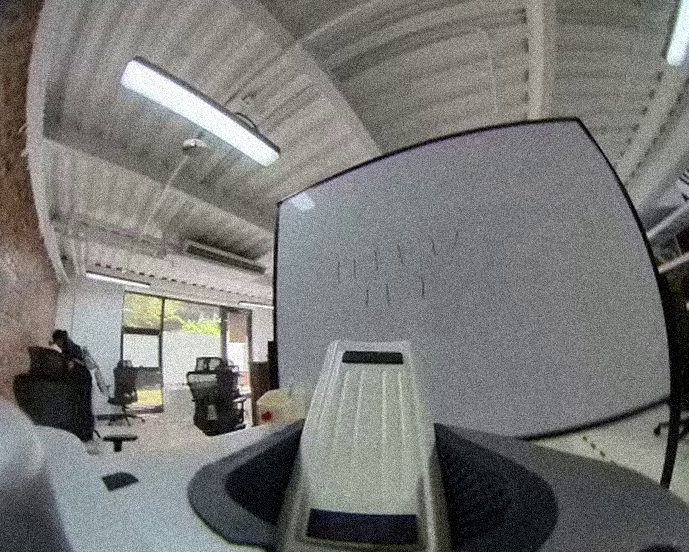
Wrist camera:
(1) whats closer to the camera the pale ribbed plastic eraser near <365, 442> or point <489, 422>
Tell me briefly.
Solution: The pale ribbed plastic eraser near <365, 442> is nearer the lens.
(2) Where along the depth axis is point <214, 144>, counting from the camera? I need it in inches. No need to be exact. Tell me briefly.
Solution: The depth is 70 in.
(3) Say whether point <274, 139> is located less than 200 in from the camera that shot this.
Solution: Yes
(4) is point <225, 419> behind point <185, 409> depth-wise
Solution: No
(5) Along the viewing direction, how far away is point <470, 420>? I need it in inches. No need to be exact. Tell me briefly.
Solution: It's about 15 in away.
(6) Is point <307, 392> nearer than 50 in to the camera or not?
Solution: Yes
